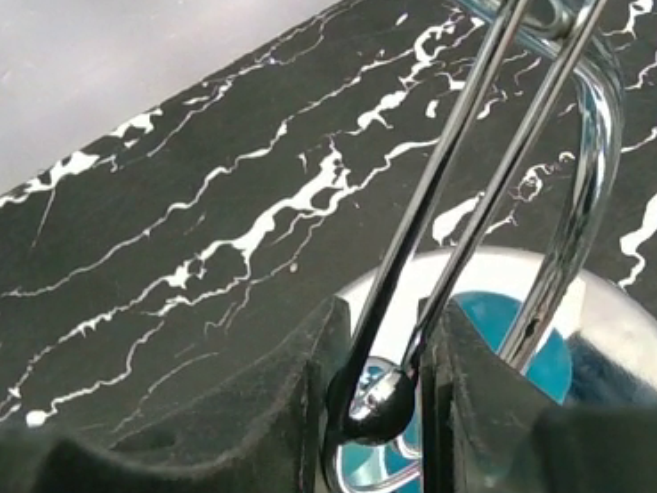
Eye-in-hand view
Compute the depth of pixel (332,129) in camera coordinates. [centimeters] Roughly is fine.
I'd estimate 32 cm.

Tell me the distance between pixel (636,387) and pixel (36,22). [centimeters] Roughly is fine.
approx 29 cm

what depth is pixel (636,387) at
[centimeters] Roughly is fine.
Depth: 20 cm.

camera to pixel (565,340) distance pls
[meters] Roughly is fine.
About 0.21 m.

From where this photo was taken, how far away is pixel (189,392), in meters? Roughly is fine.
0.25 m, roughly.

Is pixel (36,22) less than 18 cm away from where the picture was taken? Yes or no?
No

